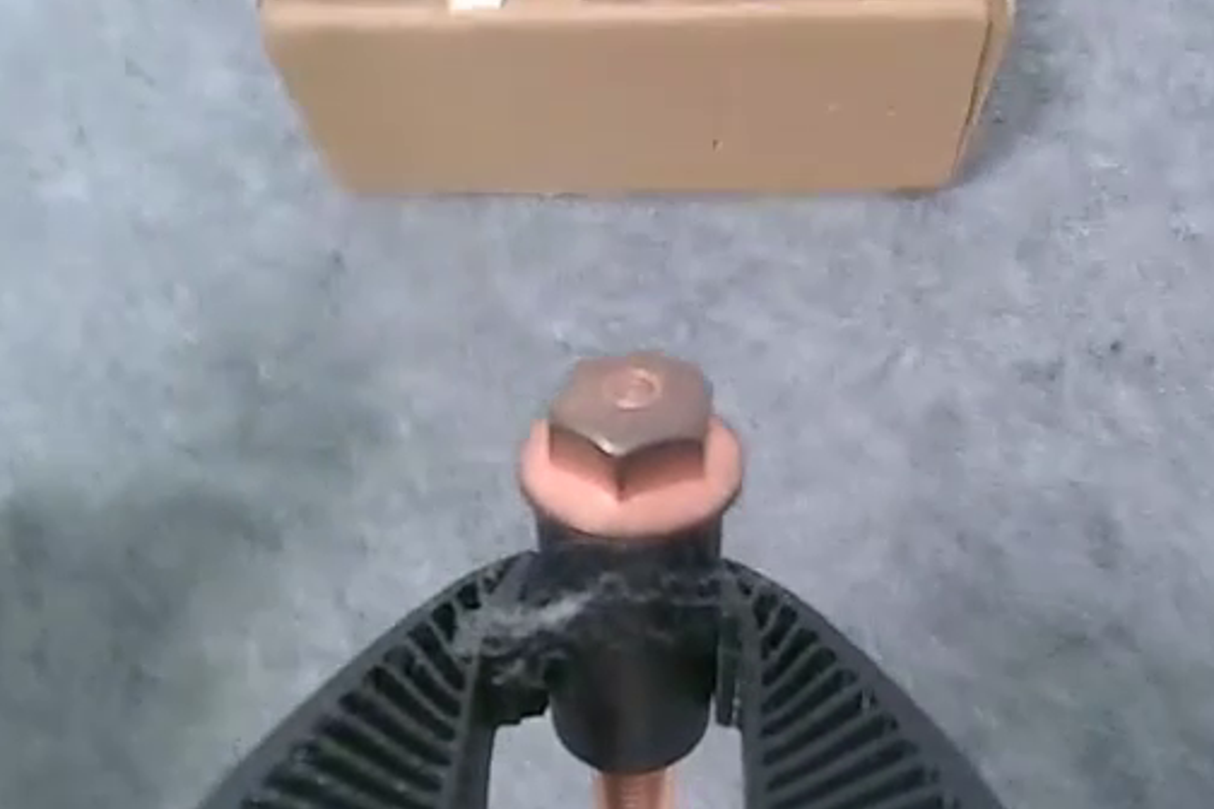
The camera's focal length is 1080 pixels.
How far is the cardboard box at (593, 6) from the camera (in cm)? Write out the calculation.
Real size ≈ 18.9 cm
Edges: (261, 6), (1015, 6)
Apparent size = 1015 − 261 = 754 px
Depth = focal length × real size / apparent size = 1080 × 18.9 / 754 = 27.1 cm
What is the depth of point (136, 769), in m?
0.26
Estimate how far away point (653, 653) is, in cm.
11.6
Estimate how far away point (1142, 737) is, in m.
0.24
